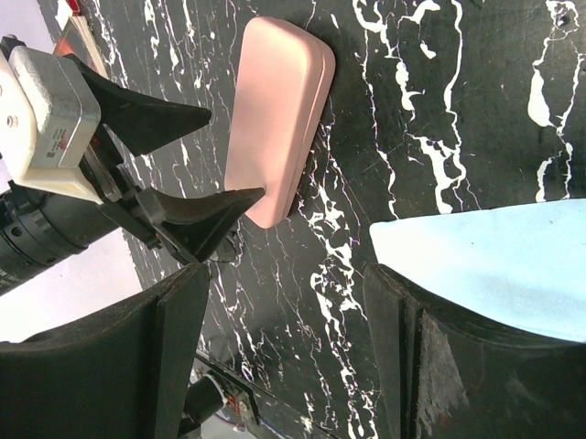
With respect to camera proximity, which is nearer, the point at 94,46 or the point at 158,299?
the point at 158,299

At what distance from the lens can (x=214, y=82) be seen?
350 mm

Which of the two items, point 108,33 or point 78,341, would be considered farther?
point 108,33

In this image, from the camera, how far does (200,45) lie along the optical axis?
1.134 feet

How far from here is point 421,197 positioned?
0.234 m

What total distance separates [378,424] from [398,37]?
0.338 meters

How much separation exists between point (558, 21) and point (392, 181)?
0.118 meters

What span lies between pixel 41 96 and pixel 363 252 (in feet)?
0.739

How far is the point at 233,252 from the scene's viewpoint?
432 millimetres

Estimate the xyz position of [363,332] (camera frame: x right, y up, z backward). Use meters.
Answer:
(0.062, -0.097, -0.318)

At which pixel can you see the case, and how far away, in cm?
(278, 119), 26.2 cm

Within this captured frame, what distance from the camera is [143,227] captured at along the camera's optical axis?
25.0 cm

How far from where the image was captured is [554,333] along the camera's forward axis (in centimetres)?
20.2

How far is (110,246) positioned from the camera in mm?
771

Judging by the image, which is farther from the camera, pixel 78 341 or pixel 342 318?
pixel 342 318

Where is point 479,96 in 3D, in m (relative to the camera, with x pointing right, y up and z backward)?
(0.098, 0.067, -0.189)

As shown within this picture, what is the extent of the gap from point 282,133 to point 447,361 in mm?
217

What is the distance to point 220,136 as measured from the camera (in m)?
0.375
